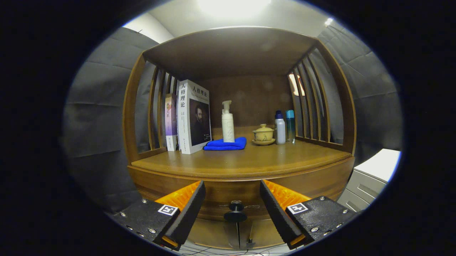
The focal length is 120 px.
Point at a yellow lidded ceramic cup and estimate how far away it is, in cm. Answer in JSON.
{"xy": [263, 134], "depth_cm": 39.3}
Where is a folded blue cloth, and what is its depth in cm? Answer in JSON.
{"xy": [225, 144], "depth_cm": 38.0}
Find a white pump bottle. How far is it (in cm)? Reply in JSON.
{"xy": [228, 122], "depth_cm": 42.4}
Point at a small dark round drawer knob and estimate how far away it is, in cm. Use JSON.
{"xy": [235, 212], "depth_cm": 13.8}
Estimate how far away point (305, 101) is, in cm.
37.6
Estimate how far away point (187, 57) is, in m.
0.299
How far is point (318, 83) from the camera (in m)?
0.250
